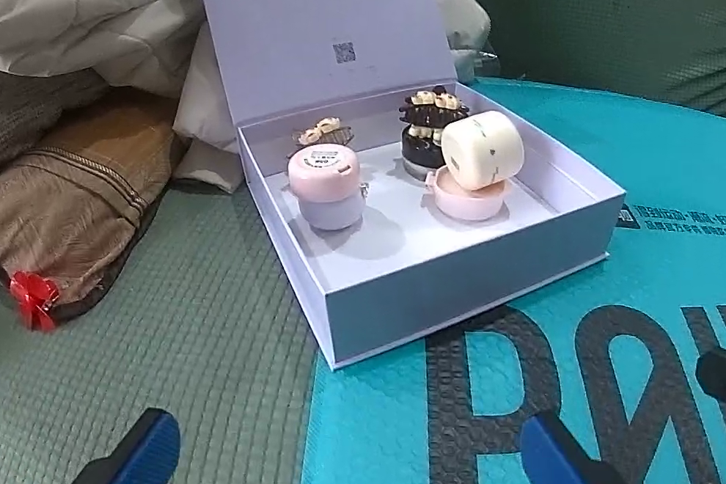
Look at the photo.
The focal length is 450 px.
From the lavender gift box @ 438,282, the spot where the cream container @ 482,148 is lies, in the camera's frame, 4.5 cm right, 9.3 cm up and 5.6 cm forward.
The cream container @ 482,148 is the target; the vertical direction the green sofa cover @ 191,341 needs to travel in the image is up.
In image terms, the vertical direction the lavender gift box @ 438,282 must move to reach the pink-lidded jar is up.
Carrying the green sofa cover @ 191,341 to the pink-lidded jar means a horizontal move to the right in the frame.
